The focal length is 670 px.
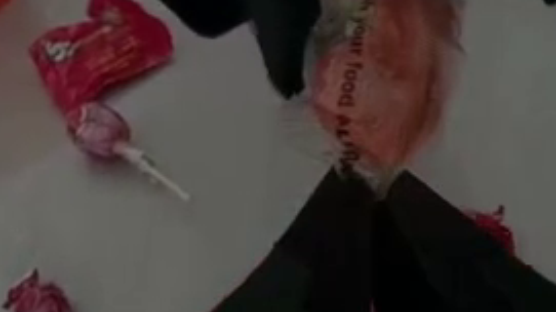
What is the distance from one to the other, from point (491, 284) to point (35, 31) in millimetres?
430

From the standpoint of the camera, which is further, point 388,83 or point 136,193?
point 136,193

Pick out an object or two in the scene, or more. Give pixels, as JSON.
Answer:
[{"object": "clear-wrapped orange-pink candy packet", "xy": [378, 58]}]

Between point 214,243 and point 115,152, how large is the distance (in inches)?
2.89

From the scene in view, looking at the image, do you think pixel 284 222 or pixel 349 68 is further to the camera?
pixel 284 222

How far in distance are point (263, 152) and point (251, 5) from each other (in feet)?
0.610

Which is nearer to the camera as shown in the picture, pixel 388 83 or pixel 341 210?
pixel 341 210

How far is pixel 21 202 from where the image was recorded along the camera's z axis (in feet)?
1.096

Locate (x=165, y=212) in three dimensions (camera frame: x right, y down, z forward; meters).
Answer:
(-0.051, 0.025, 0.311)

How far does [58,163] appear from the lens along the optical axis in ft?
1.142

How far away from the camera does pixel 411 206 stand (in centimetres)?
8.7

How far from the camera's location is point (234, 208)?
30.3 centimetres

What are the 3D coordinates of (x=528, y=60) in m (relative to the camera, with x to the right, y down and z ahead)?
(0.129, -0.049, 0.332)

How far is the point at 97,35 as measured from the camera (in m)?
0.390

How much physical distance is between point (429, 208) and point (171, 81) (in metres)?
0.307

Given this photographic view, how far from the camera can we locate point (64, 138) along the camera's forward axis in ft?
1.187

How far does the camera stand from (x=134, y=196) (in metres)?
0.321

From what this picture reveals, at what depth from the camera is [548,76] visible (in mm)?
320
